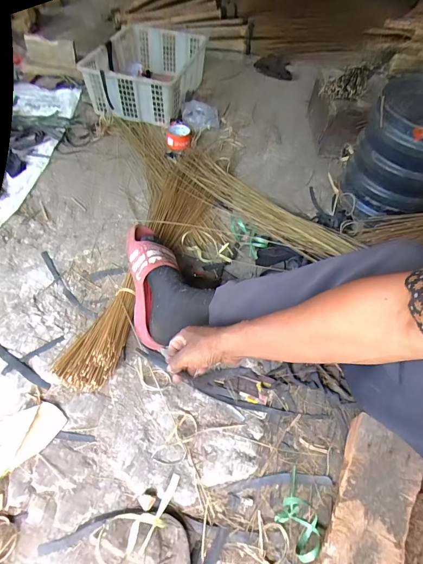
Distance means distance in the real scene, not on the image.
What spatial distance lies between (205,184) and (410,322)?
0.708 m

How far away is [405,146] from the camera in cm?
70.4

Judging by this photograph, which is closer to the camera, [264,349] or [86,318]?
[264,349]

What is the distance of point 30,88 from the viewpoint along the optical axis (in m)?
1.151

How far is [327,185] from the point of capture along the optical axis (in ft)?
3.266

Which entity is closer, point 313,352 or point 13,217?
point 313,352

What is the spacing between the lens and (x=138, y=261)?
2.214 feet

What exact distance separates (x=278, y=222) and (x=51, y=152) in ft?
2.294

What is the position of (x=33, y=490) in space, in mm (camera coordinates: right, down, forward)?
(-276, 324, 522)

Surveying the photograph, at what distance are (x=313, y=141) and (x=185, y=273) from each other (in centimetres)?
67.2

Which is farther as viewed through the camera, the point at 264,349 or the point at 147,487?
the point at 147,487

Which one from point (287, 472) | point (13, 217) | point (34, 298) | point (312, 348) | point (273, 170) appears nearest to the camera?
point (312, 348)

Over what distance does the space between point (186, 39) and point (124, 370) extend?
1.092 m

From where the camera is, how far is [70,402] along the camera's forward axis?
1.922 feet

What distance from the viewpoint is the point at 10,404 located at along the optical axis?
580mm

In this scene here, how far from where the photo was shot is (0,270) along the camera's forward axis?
731 mm

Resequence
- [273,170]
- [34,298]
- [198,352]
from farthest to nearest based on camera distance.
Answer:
[273,170] → [34,298] → [198,352]

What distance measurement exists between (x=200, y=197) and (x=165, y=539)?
2.398ft

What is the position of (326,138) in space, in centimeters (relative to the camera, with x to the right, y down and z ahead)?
(35.7, -44.5, 103.8)

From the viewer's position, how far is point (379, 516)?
48.4cm

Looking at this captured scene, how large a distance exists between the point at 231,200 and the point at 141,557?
76.1 centimetres

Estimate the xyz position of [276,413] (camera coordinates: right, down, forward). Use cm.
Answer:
(11.7, 23.8, 60.7)

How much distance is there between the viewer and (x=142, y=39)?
3.836 ft
